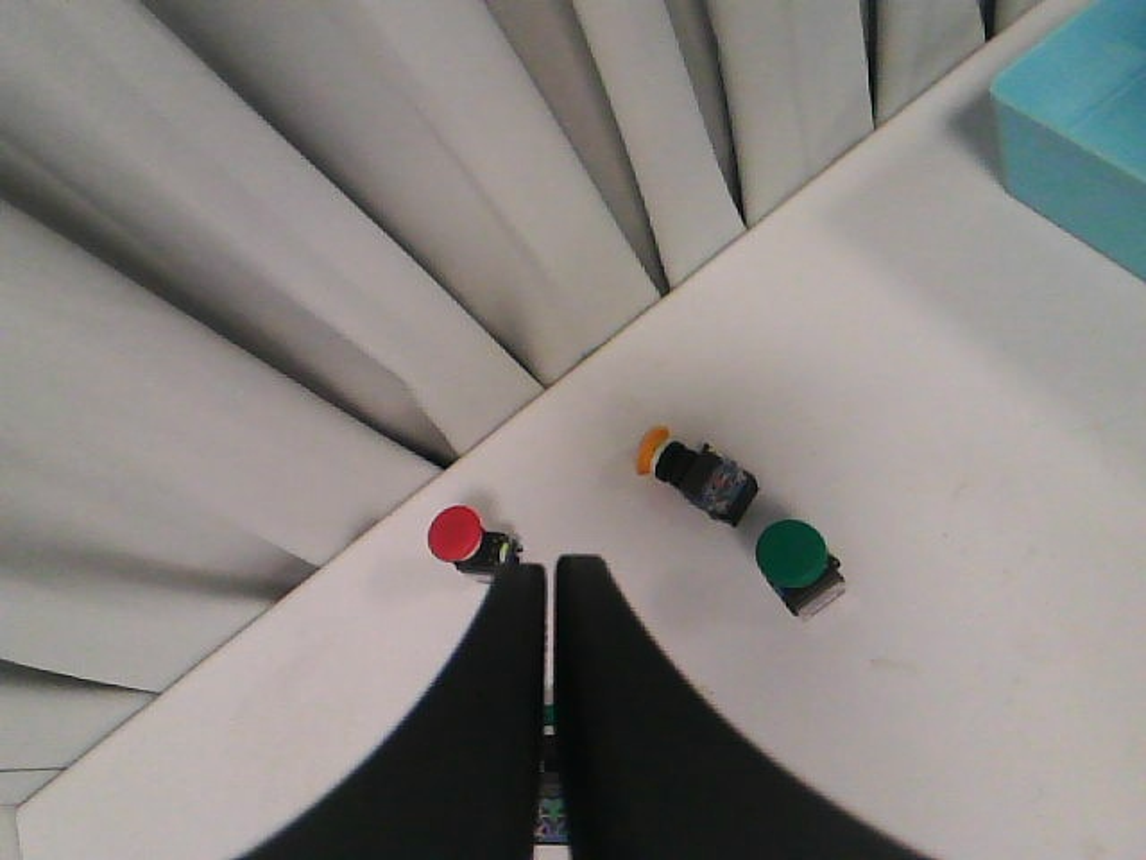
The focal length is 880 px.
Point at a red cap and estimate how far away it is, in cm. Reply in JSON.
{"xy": [455, 529], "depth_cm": 57.9}
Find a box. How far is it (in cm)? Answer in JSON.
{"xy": [1071, 97], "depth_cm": 59.1}
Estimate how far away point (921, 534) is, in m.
0.538
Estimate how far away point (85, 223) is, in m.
0.418
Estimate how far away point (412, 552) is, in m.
0.675
